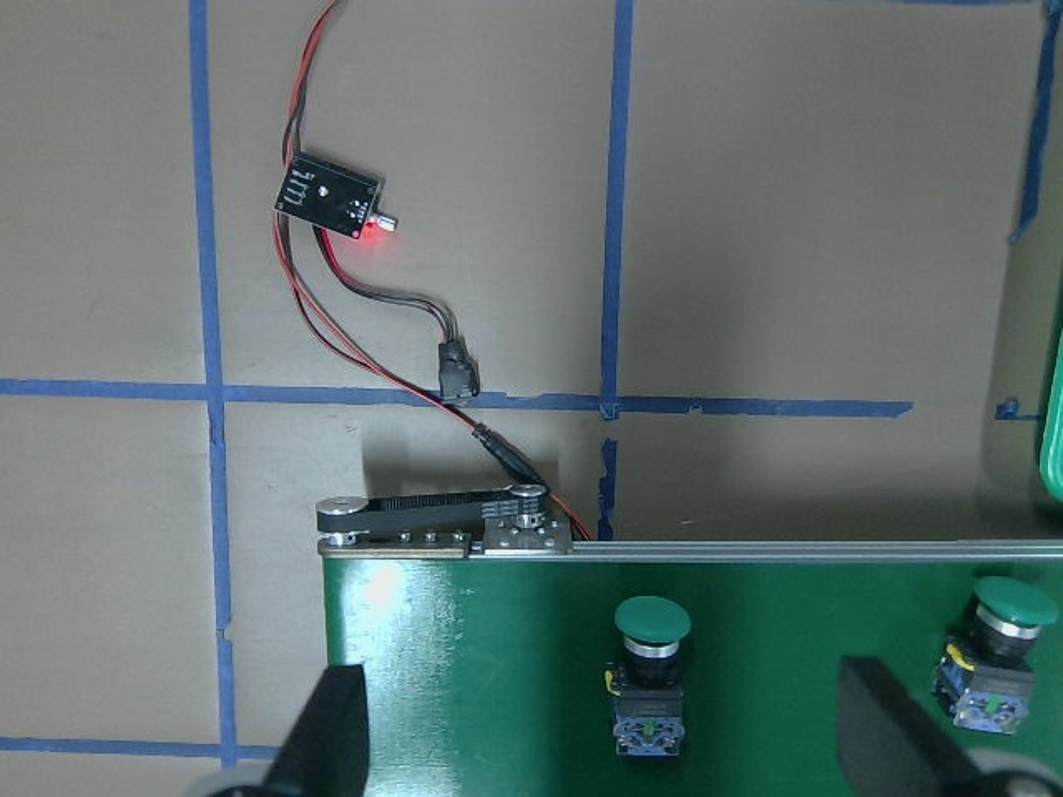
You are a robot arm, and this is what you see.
End to end, the green button near (648,618) spans about 3.9 cm.
The green button near (648,618) measures 2.5 cm across.
The green button near (648,618) appears at a camera distance of 40.5 cm.
